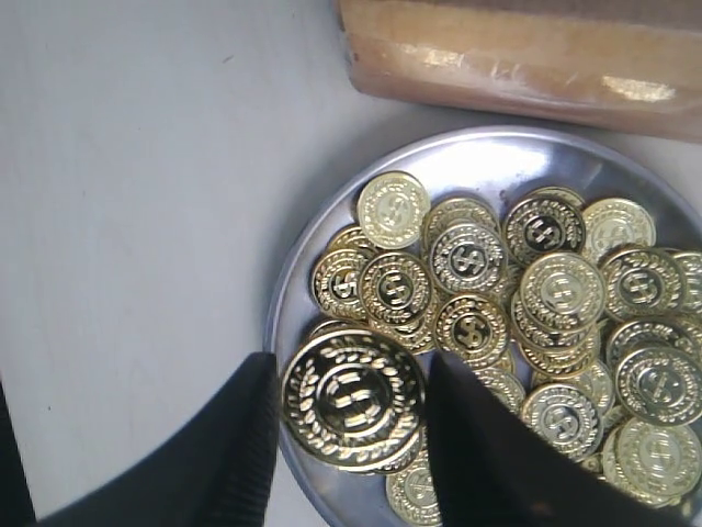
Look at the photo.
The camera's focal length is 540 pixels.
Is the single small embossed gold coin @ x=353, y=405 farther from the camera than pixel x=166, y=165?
No.
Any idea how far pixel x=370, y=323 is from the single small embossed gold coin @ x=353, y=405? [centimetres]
Approx. 12.1 centimetres.
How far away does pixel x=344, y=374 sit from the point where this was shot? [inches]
Approx. 4.9 inches.
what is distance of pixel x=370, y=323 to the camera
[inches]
Approx. 9.7 inches.
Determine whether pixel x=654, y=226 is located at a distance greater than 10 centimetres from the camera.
Yes.
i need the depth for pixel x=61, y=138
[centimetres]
Approx. 27.3 centimetres.
